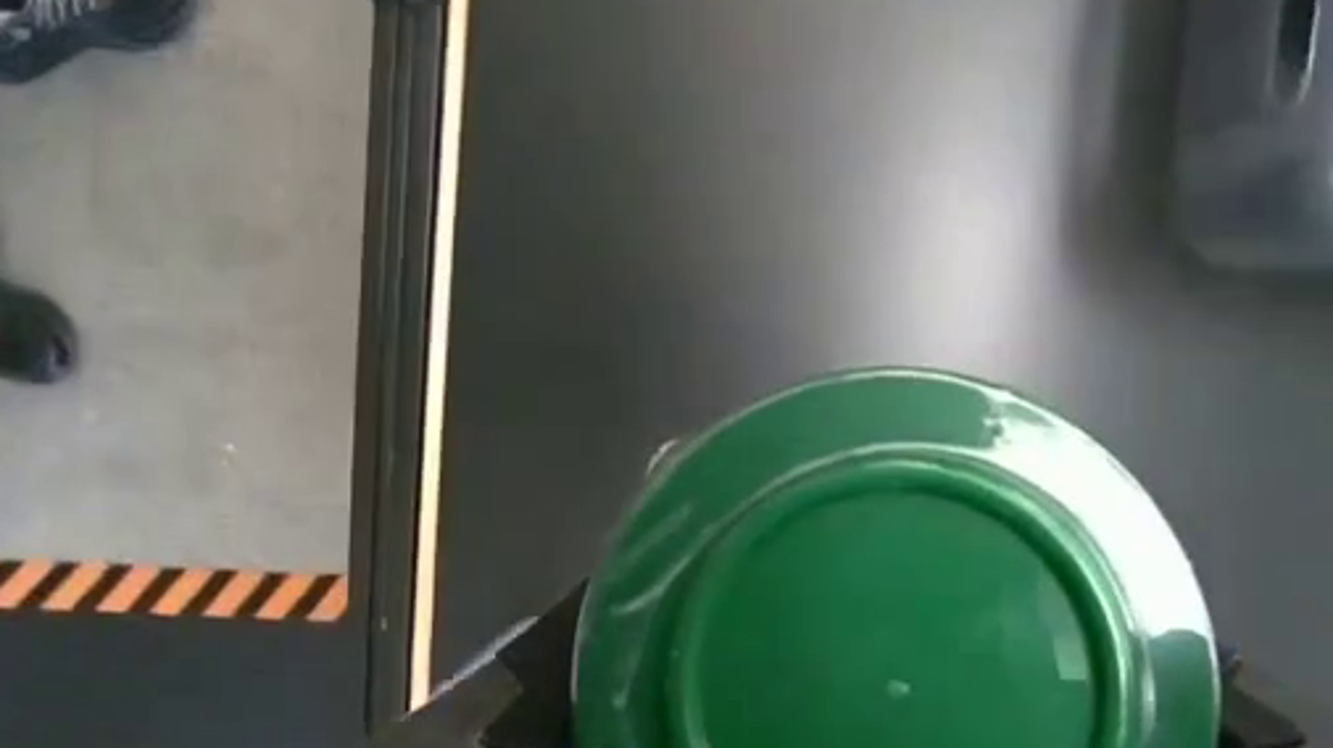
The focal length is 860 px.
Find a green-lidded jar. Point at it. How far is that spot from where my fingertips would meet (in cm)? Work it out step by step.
Where the fingertips would meet: at (839, 589), depth ≈ 10.9 cm
Green-lidded jar: at (897, 672), depth ≈ 6.3 cm
Ahead = object depth − fingertip depth = 6.3 − 10.9 = -4.6 cm
Right of the fingertips ≈ 0.0 cm
Down from the fingertips ≈ -0.2 cm
Straight-line distance = √(ahead² + right² + down²) = √((-4.6)² + 0.0² + (-0.2)²) = 4.6 cm
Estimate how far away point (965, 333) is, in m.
0.28
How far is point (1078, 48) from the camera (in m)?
0.27
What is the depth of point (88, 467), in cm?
103.8
